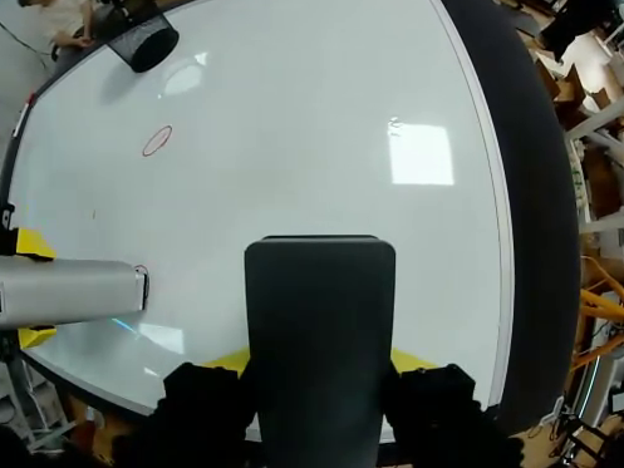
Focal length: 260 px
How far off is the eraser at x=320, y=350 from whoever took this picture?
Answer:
Roughly 8.0 centimeters.
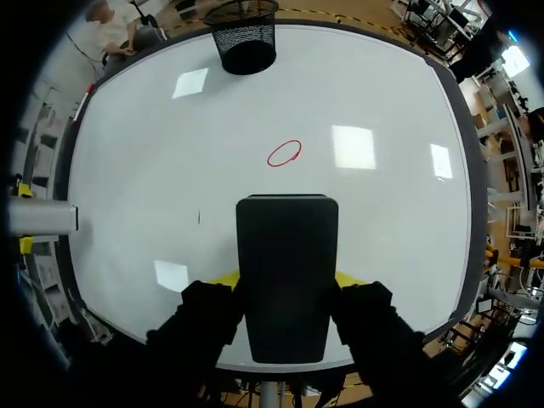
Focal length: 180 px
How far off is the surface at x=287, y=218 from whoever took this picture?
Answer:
Roughly 8.0 centimeters.
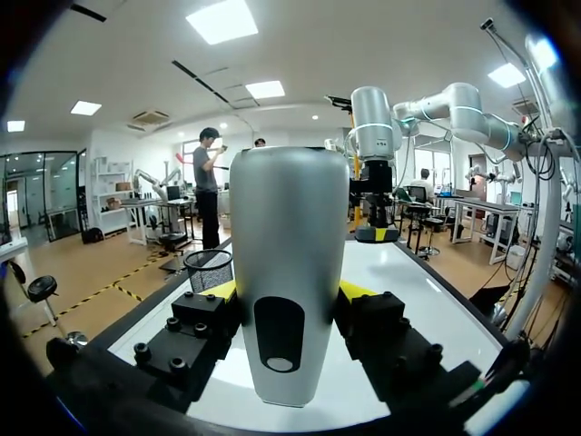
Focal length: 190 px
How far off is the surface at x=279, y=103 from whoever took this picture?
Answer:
Roughly 357.6 centimeters.
